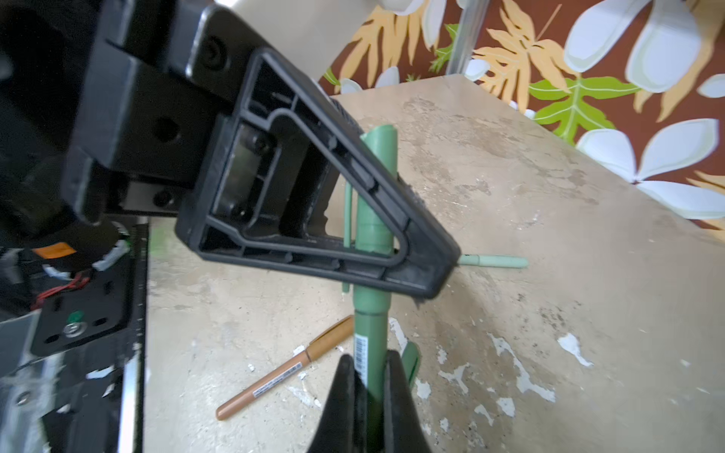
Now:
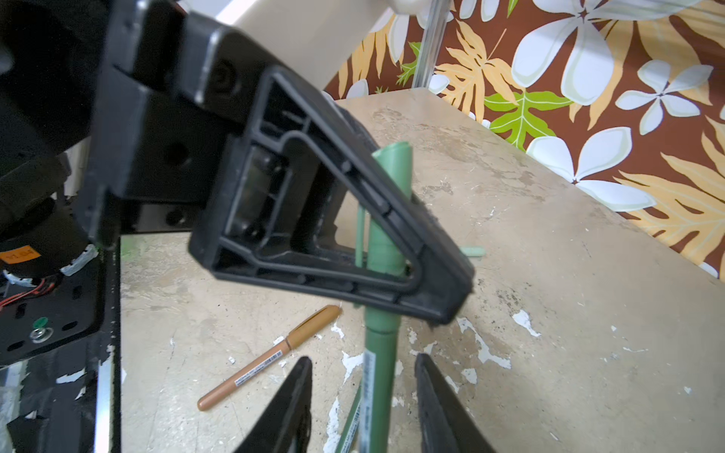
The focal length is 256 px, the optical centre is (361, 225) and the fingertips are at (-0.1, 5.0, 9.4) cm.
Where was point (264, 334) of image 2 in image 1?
[284, 342]
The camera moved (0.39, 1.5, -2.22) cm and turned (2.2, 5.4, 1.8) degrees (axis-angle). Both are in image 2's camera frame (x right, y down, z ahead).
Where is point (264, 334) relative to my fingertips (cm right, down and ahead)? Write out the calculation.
Same point in image 1: (284, 342)
Lens distortion: small
Without the rotation = (284, 342) rotated by (-2.2, -5.4, -1.8) degrees = (259, 361)
Disparity in y = 361 − 334 = 27 px
Pixels from centre = 361 − 225 = 136 px
Depth = (focal length × move down − pixels from centre × move ahead) ÷ disparity = (256 × 1.5 − 136 × (-2.22)) ÷ 27 = (384 − (-301.92)) ÷ 27 = 685.92 ÷ 27 = 25.4 cm
Right of the camera ≈ -9.7 cm
Down from the camera ≈ 10.2 cm
Offset = (right, down, depth) − fingertips = (-9.7, 10.2, 25.4) − (-0.1, 5.0, 9.4) = (-9.6, 5.2, 16.0) cm
Would the fingertips close on that exact spot? no
